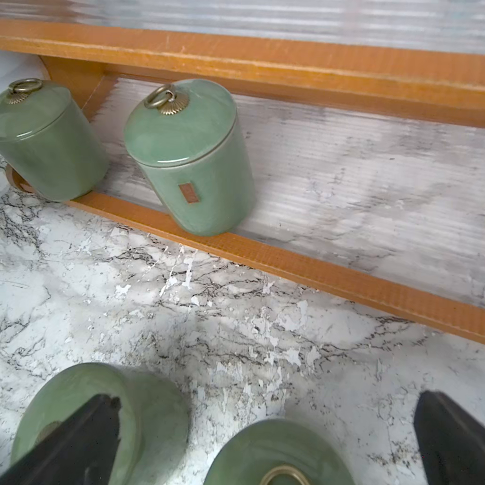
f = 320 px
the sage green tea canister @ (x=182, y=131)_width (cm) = 7.2
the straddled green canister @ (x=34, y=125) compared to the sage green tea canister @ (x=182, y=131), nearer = sage green tea canister
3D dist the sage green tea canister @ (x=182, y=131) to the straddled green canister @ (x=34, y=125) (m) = 0.137
